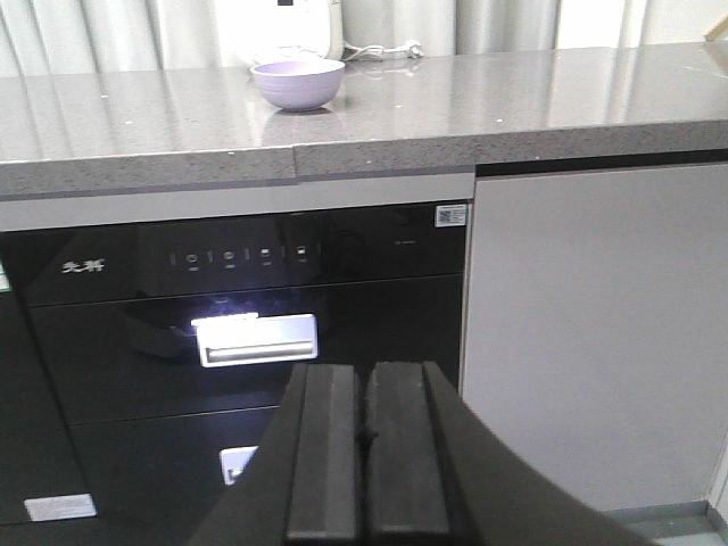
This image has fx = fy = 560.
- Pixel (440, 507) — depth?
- 7 cm.
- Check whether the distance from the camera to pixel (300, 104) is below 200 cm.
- Yes.
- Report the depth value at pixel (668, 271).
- 81 cm.
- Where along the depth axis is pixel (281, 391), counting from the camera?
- 84 cm.
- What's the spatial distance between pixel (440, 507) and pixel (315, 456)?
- 2 cm.
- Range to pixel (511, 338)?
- 84 cm.
